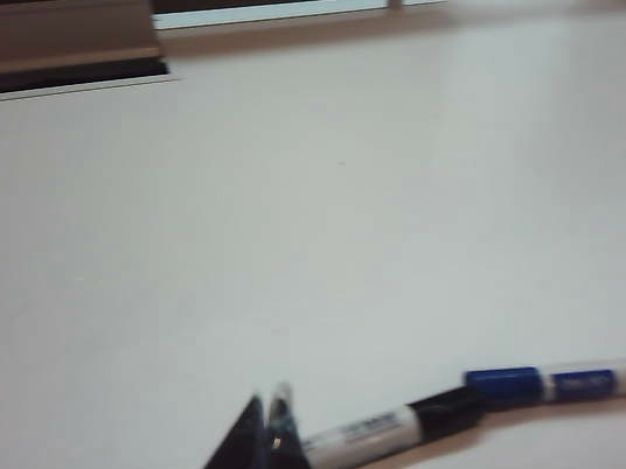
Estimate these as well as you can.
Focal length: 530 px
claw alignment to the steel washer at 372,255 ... No steel washer in view.
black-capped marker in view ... YES.
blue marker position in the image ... 571,384
